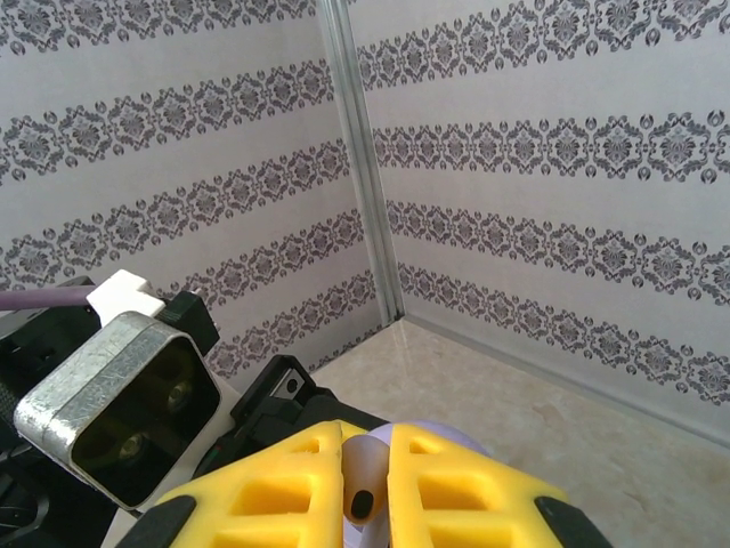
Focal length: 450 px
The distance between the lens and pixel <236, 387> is 808 mm.
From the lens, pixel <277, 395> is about 187 mm away.
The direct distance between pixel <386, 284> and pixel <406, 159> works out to 279 mm.
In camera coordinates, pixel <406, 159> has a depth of 783 mm.
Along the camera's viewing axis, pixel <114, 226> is 632 mm out.
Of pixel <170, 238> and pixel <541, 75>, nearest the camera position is pixel <541, 75>.
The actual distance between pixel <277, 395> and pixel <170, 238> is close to 571 mm.
